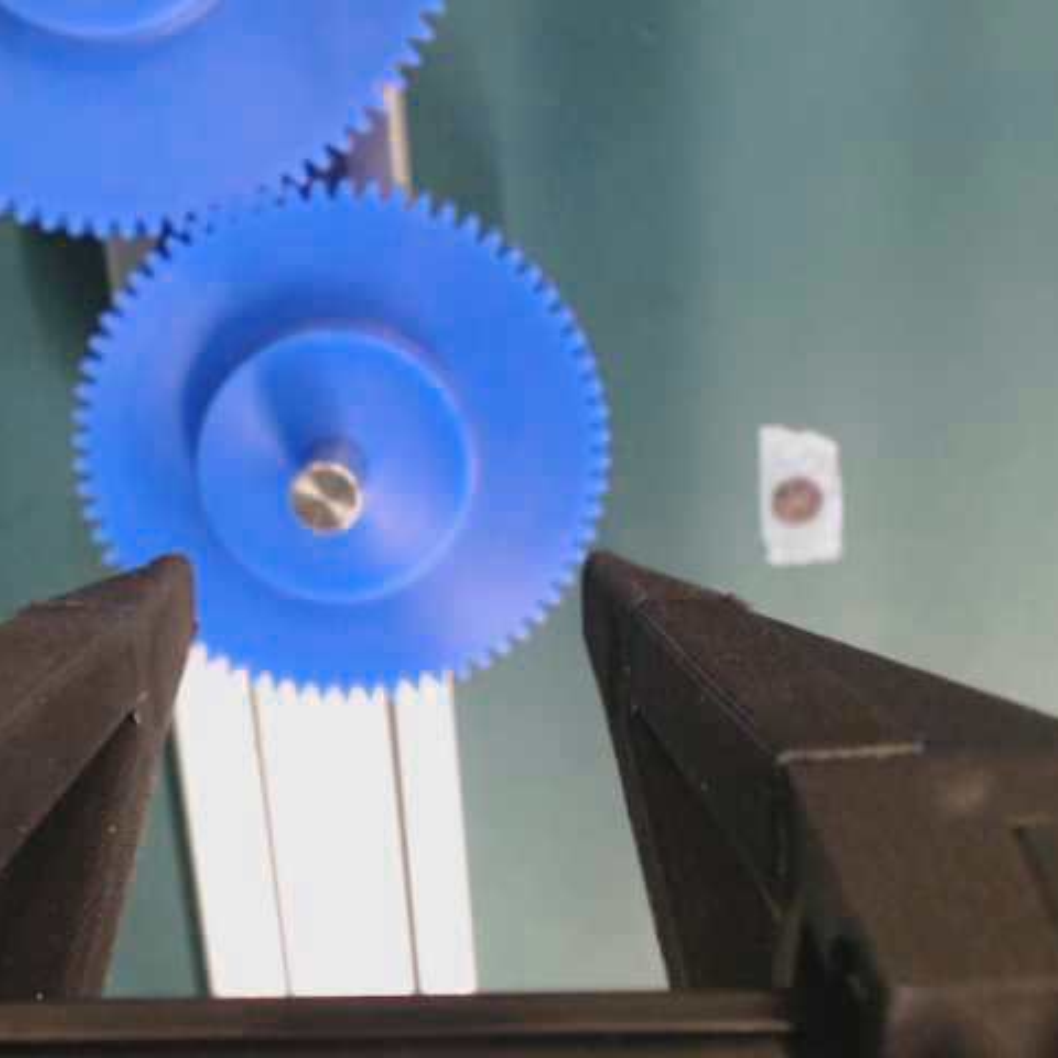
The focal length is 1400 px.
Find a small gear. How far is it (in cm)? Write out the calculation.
Position in the image: (338, 395)
Edges: (78, 436), (607, 436)
Size in the image = 607 - 78 = 529 px
True size: about 10.1 cm
Distance = focal length * true size / size in the image = 1400 * 10.1 / 529 = 26.7 cm
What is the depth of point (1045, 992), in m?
0.085
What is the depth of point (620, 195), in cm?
30.4
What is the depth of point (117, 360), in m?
0.265
